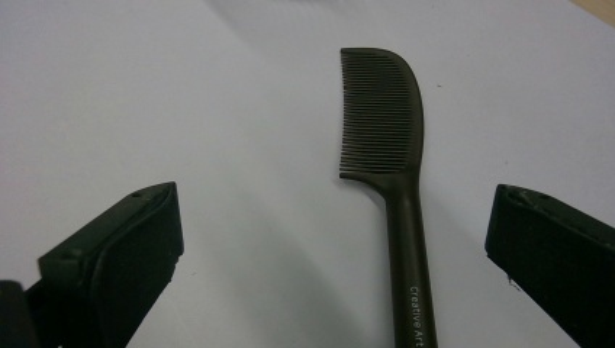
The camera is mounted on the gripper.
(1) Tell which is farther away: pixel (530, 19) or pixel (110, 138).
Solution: Pixel (530, 19)
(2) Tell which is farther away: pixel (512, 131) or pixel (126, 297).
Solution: Pixel (512, 131)
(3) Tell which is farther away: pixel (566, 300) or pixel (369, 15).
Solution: Pixel (369, 15)
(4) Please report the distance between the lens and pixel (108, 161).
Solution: 18.2 centimetres
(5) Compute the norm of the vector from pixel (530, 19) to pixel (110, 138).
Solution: 32.4 centimetres
